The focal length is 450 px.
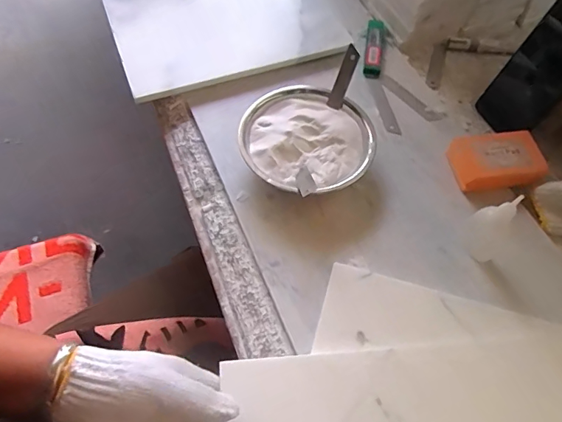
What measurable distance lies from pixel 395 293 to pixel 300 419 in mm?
151

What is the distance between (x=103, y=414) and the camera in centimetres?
34.6

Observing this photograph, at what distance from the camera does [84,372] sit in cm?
34.1

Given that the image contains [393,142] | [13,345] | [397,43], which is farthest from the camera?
[397,43]

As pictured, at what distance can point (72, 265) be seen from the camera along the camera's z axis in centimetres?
65.1

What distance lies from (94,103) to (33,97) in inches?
8.72

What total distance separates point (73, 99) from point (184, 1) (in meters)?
1.210

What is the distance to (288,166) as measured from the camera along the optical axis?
0.495m

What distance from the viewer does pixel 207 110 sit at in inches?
22.93

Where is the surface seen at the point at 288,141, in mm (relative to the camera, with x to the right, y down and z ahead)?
(8, -78, 503)

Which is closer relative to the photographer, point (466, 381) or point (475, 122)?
point (466, 381)

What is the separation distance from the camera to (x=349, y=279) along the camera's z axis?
1.502ft

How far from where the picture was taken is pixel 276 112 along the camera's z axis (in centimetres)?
54.2

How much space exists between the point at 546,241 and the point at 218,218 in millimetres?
365

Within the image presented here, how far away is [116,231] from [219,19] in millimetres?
964

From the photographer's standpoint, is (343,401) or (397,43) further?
(397,43)

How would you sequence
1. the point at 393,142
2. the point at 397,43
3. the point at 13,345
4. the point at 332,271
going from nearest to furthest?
the point at 13,345, the point at 332,271, the point at 393,142, the point at 397,43

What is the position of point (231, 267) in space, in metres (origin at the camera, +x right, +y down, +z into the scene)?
(-0.052, 0.060, 0.481)

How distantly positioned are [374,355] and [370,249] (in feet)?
0.379

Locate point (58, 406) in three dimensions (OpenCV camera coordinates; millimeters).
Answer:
(-166, 146, 338)

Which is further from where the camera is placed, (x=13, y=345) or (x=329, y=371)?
(x=329, y=371)

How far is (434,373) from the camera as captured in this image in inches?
15.85

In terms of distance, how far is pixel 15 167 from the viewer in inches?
62.46
